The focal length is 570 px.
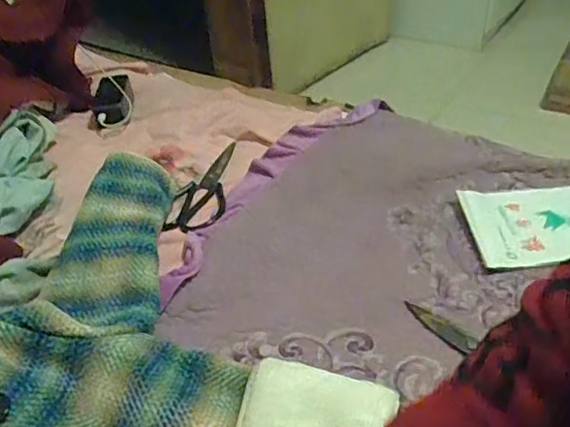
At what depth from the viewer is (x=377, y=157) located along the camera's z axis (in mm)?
843

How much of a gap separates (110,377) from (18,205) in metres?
0.356

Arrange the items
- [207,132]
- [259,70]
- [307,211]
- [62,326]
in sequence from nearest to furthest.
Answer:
1. [62,326]
2. [307,211]
3. [207,132]
4. [259,70]

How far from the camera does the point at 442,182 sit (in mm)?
813

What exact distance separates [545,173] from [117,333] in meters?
0.624

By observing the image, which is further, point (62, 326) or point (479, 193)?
point (479, 193)

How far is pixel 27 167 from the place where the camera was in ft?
2.810

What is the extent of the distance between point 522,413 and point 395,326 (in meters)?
0.297

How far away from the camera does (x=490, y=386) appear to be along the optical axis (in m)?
0.341

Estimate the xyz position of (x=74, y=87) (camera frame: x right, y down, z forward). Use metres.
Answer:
(-0.394, -0.235, 1.063)

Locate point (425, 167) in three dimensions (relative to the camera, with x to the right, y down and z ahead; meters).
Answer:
(0.204, -0.068, 0.828)

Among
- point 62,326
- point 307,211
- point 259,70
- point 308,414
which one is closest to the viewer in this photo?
point 308,414

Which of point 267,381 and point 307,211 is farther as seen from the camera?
point 307,211

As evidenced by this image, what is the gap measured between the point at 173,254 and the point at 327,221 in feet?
0.677

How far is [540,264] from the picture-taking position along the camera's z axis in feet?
2.206

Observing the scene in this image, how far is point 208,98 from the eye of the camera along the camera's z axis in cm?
107.5

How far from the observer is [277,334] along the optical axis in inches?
24.93

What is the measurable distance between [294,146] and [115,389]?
1.570 feet

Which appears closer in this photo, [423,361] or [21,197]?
[423,361]

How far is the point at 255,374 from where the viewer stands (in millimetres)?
530

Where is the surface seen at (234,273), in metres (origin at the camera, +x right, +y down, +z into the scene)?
(-0.062, 0.073, 0.692)

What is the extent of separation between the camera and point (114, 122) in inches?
39.39
